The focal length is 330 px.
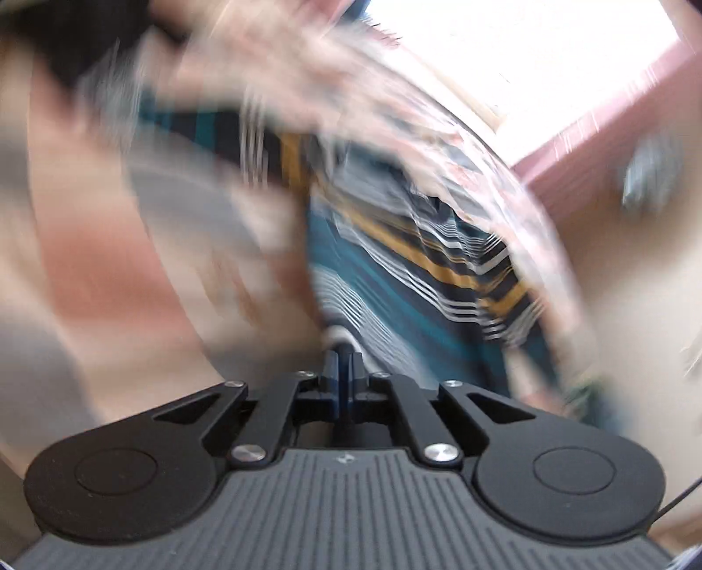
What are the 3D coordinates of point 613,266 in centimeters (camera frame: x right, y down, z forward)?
(167.2, -10.9, 160.4)

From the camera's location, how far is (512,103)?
2.04 metres

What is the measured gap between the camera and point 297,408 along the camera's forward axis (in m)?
0.09

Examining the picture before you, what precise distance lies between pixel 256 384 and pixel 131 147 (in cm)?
30.4

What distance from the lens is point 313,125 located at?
52.4cm

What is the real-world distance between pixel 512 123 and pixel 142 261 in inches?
100.33

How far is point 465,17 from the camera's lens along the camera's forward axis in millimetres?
1664

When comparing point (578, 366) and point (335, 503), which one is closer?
point (335, 503)

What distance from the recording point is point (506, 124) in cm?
210.6

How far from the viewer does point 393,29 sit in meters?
1.70

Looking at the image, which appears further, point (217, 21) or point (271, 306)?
point (217, 21)

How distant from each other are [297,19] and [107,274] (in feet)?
3.26

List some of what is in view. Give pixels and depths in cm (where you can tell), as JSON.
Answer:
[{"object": "striped garment", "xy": [396, 285], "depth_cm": 41.9}, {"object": "pink band", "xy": [594, 145]}, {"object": "checked bedspread", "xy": [109, 263], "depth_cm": 23.9}, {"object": "bright window", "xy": [506, 52]}]

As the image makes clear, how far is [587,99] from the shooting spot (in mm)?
1367

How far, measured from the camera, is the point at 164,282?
0.871 ft

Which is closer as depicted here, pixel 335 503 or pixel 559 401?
pixel 335 503

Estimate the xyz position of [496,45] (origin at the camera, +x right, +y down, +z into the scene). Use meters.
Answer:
(1.080, -1.755, 1.760)

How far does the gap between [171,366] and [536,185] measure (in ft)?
6.86
